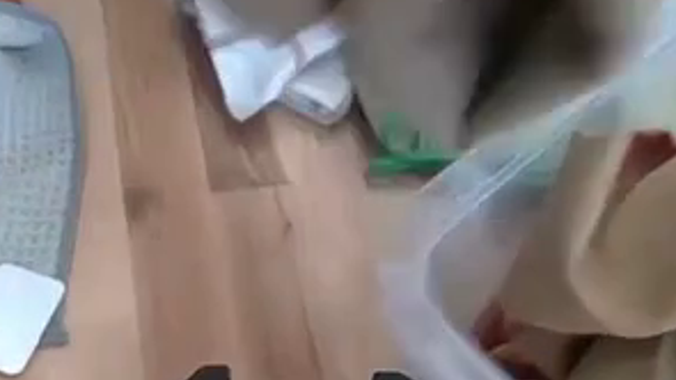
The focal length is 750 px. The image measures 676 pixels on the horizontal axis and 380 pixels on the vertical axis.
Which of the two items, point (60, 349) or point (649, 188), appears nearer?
point (649, 188)

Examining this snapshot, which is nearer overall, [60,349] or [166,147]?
[60,349]

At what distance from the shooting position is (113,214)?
0.36 meters

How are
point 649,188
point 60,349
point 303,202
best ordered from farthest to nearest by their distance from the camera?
point 303,202 → point 60,349 → point 649,188

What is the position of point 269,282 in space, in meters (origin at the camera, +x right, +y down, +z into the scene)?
(-0.033, 0.044, 0.350)

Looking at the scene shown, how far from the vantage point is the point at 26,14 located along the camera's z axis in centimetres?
38.7

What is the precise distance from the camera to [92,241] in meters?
0.35

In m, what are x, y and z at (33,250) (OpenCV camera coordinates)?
(-0.145, 0.028, 0.338)

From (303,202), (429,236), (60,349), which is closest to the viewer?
(429,236)

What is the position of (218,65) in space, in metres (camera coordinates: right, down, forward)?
(-0.063, -0.064, 0.391)

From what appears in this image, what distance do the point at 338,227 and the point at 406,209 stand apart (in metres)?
0.04

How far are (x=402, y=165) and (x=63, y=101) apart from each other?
0.585ft

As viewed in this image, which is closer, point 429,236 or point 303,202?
point 429,236

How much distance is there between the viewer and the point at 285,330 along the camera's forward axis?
33.8cm

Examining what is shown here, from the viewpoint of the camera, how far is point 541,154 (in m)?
0.23

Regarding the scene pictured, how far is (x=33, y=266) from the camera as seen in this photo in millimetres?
334

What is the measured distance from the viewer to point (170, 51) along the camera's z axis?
1.375ft

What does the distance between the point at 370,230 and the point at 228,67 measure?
11.2 cm

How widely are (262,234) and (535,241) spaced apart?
0.17 m

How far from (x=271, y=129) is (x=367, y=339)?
0.13 metres

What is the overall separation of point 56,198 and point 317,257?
132 millimetres

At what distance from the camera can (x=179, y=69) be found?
0.41 meters

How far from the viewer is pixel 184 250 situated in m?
0.35
